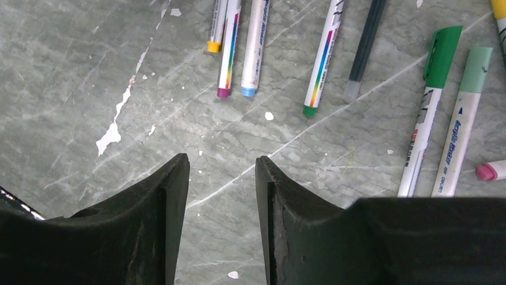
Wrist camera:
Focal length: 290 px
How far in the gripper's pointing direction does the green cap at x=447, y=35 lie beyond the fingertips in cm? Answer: 8.6 cm.
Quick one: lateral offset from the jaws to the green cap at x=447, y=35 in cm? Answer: Right by 14.9 cm.
